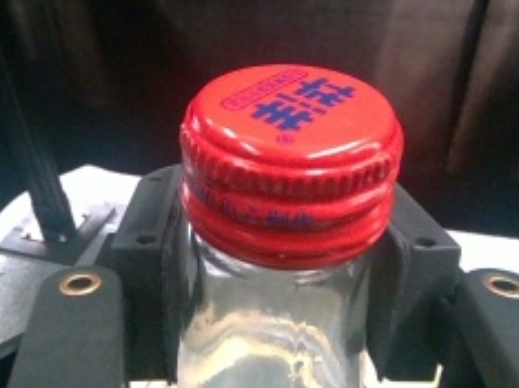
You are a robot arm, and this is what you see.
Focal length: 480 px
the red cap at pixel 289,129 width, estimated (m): 0.03
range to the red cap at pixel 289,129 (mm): 73
